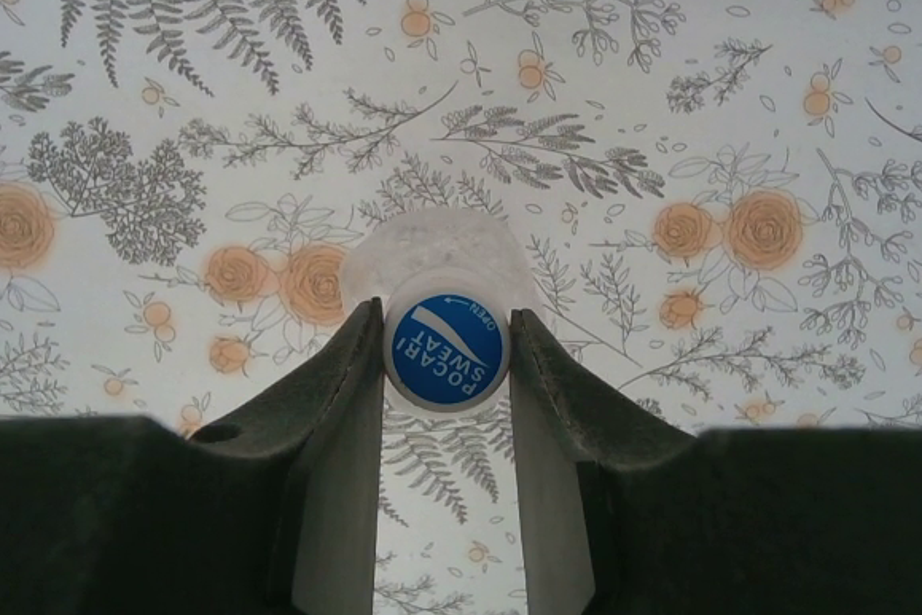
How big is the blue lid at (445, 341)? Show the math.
Real span ≈ 2.4 cm
Edges: (428, 296), (468, 402)
Apparent span = sqrt((468 - 428)^2 + (402 - 296)^2) = 113 px
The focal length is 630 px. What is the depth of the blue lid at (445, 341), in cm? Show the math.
Depth = focal length * real span / apparent span = 630 * 2.4 / 113 = 13.4 cm
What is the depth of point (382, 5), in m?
0.28
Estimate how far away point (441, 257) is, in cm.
30.0
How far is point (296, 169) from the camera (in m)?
0.29
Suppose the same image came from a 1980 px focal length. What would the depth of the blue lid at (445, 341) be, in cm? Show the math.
Depth = focal length * real span / apparent span = 1980 * 2.4 / 113 = 42.1 cm
